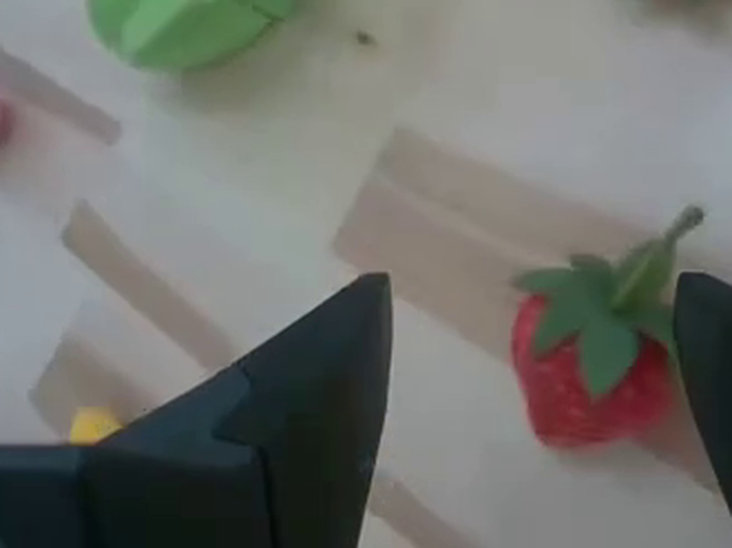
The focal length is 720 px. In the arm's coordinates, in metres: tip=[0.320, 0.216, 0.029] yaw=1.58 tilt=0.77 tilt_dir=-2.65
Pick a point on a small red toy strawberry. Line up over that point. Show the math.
Small red toy strawberry: at (593, 363)
Spot straight below the gripper: (570, 312)
Offset right in the image ≈ 0.004 m
Offset up in the image ≈ -0.009 m
Image right, in the arm's axes = (cos(yaw), sin(yaw)) = (cos(1.58), sin(1.58)) = (-0.009, 1.000)
Image up, in the arm's axes = (-sin(yaw), cos(yaw)) = (-1.000, -0.009)
Move = offset right × image right + offset up × image up = 0.004 × (-0.009, 1.000) + (-0.009) × (-1.000, -0.009) = (0.009, 0.004) m
Target = tip + move = (0.320, 0.216) + (0.009, 0.004) = (0.329, 0.220) m
Length of the move = √(0.009² + 0.004²) = 0.010 m
Already lined up (within 0.02 m)? 0.010 < 0.02, so yes
